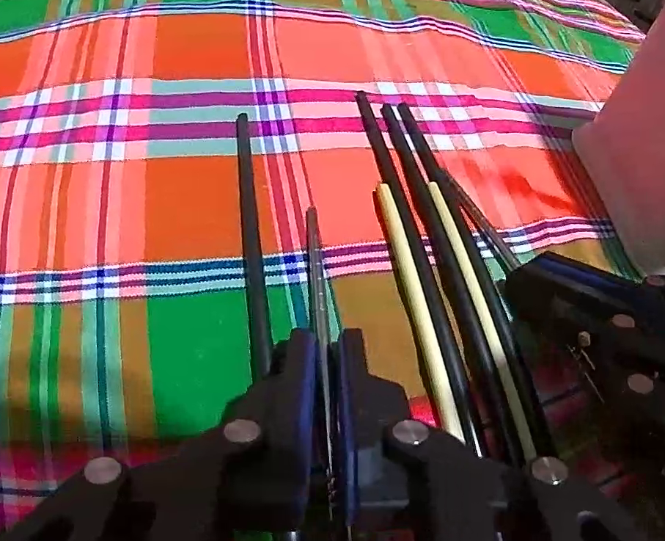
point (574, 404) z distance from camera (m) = 0.136
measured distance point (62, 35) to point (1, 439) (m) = 0.175
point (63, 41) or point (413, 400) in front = point (413, 400)
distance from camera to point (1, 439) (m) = 0.094
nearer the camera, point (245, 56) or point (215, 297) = point (215, 297)
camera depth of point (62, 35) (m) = 0.163
